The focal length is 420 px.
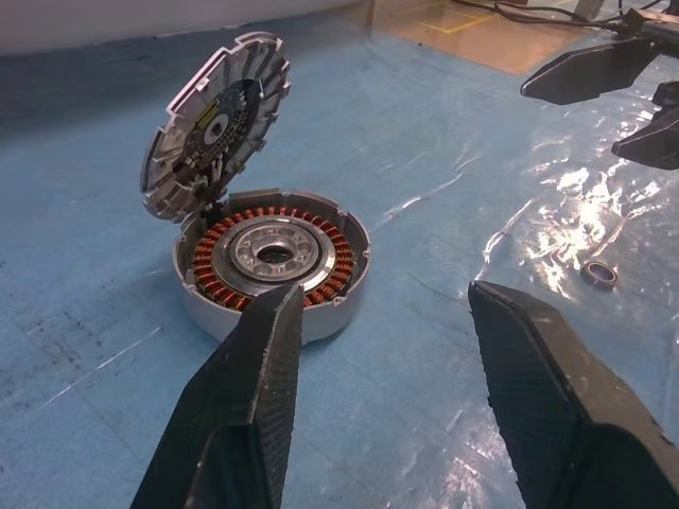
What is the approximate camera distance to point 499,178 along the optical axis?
0.331 m

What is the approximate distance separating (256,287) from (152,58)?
0.403m

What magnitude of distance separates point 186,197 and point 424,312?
0.429 ft

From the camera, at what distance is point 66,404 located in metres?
0.166

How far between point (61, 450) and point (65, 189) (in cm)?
18.4

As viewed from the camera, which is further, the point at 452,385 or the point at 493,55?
the point at 493,55

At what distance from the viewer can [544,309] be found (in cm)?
8.1

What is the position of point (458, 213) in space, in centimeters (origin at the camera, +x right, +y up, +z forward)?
(8.1, 3.0, 28.8)

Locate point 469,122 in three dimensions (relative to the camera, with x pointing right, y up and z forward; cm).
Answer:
(12.4, 13.2, 40.5)

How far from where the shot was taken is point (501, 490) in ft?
0.507

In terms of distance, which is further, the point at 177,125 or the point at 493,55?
the point at 493,55

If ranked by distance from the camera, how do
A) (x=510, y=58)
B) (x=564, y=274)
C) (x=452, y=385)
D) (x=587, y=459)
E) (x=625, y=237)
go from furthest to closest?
(x=510, y=58) → (x=625, y=237) → (x=564, y=274) → (x=452, y=385) → (x=587, y=459)

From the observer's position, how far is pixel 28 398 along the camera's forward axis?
0.167m

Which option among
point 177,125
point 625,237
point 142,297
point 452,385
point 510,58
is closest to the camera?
point 177,125

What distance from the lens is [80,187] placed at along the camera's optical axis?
0.275 m

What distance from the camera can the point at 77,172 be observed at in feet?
0.939

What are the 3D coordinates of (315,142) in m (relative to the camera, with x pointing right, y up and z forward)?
(-0.022, 0.096, 0.347)

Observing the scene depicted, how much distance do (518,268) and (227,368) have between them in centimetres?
22.2

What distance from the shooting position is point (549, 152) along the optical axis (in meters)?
0.376

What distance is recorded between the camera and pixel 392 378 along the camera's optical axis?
18.7cm

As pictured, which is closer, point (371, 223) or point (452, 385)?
point (452, 385)

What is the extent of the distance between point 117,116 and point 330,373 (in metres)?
0.304

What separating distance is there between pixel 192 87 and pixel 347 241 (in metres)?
0.107
